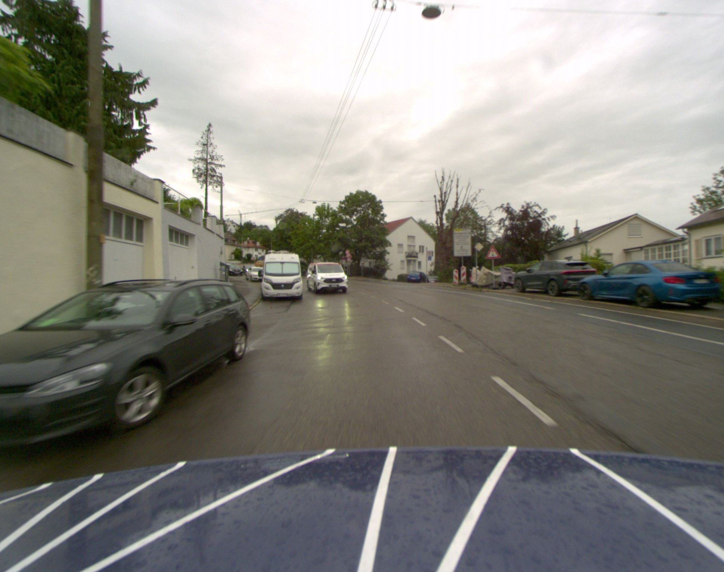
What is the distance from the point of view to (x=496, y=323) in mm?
9456

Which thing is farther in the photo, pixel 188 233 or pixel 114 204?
pixel 188 233

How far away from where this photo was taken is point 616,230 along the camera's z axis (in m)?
32.4

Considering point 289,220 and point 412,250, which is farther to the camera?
point 289,220

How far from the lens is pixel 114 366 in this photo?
3752 mm

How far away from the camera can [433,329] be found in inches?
359

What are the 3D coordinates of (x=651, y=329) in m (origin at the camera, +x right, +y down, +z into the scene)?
(6.91, 1.03, 7.81)

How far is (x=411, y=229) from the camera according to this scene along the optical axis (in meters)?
58.1

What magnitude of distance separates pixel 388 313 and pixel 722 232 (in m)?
24.4

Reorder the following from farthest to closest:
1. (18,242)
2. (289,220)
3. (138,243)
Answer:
(289,220) > (138,243) > (18,242)

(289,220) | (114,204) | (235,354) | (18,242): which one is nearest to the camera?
(235,354)

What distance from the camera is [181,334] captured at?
179 inches

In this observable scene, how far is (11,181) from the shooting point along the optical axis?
694cm

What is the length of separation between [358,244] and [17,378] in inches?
1806

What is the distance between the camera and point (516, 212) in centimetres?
4200

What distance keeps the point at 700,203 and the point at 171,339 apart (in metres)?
44.0

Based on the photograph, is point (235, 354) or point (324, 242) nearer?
point (235, 354)

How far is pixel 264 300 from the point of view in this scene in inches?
734

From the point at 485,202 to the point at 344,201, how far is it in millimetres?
21667

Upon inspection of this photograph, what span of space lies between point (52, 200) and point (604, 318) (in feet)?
45.6

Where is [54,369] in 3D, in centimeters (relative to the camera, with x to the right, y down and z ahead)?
(-278, 75, 355)

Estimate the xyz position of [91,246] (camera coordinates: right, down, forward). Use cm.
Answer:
(-588, -89, 834)

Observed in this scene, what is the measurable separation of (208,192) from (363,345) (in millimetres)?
34925
